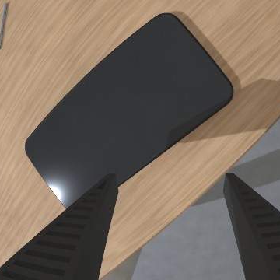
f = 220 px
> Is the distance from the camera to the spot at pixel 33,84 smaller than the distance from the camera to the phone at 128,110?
no
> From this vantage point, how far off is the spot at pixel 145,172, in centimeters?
15.0 cm
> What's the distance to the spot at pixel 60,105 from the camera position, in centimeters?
14.7 cm
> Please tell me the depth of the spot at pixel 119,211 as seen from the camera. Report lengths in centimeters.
16.0 cm
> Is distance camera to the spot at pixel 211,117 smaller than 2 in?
no
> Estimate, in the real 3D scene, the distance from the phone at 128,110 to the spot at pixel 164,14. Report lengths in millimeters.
64 mm
